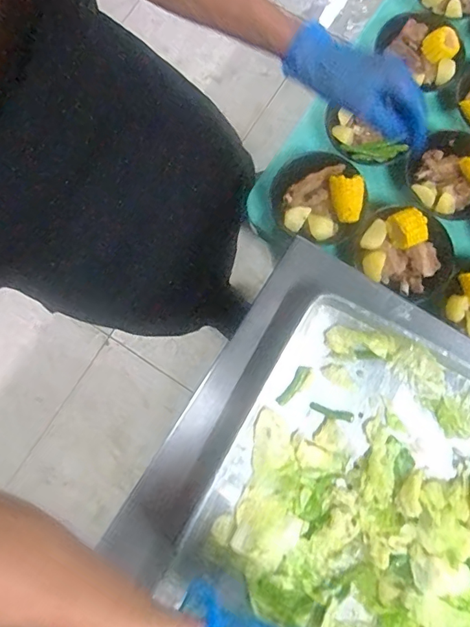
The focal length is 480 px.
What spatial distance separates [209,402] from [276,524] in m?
0.163

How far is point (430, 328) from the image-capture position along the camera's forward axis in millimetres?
568

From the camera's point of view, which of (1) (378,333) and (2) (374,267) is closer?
(1) (378,333)

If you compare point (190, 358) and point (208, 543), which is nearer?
point (208, 543)

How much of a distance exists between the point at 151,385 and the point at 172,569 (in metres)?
0.926

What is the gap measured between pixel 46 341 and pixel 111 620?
3.945 ft

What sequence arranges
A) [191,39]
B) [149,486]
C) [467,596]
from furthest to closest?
1. [191,39]
2. [149,486]
3. [467,596]

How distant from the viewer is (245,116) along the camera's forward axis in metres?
1.431

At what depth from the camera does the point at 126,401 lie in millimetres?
1482

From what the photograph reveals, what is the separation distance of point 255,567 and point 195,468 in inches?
4.80

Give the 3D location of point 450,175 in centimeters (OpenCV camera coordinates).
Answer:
(31.7, -20.1, 64.0)

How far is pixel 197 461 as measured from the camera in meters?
0.618

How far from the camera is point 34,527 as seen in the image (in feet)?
1.431

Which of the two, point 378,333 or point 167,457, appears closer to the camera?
point 378,333

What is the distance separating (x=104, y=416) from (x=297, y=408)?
3.361 ft

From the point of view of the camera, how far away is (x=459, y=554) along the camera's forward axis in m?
0.522

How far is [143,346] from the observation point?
1481 millimetres

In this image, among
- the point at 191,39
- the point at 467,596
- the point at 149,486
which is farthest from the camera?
the point at 191,39

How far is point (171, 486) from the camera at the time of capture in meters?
0.612

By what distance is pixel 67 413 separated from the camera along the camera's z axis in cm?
149.7

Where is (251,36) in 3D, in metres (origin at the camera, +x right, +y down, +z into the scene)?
(0.015, -0.263, 0.416)

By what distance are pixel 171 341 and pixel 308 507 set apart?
3.077 ft

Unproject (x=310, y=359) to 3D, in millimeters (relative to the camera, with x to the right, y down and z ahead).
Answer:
(92, 50, 573)
